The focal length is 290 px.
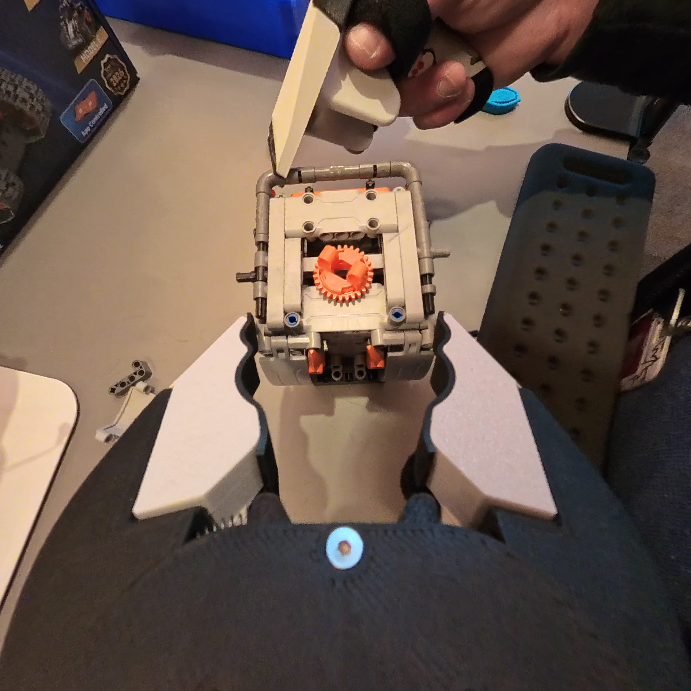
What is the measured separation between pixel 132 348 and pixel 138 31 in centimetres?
36.5

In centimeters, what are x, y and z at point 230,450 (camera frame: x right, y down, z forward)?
(-2.7, 2.5, 7.0)

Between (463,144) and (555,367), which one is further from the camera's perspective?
(463,144)

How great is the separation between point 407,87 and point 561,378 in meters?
0.219

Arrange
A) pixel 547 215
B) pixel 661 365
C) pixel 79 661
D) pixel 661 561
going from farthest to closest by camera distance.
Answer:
pixel 547 215, pixel 661 365, pixel 661 561, pixel 79 661

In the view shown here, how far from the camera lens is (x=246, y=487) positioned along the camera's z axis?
69mm

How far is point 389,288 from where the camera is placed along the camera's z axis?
13.6 cm

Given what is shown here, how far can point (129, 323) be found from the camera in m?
0.250

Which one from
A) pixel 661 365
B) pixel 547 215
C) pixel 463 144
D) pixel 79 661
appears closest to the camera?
pixel 79 661

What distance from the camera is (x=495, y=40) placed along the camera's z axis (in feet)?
0.563

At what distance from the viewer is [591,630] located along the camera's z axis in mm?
41

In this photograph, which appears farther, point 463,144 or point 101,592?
point 463,144

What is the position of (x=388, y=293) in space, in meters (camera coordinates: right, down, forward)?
(0.020, -0.024, 0.135)

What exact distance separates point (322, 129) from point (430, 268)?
0.375ft

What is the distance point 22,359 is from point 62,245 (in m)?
0.106

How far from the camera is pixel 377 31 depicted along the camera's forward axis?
0.137m

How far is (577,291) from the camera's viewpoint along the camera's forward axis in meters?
0.222

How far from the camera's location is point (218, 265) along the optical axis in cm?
26.0

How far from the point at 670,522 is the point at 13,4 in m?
0.521

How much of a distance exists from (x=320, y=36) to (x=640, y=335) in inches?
10.84

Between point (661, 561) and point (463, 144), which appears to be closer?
point (661, 561)

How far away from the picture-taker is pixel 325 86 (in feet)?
0.471

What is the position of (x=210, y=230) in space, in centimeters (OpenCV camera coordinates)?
(-12.3, -10.5, 26.8)
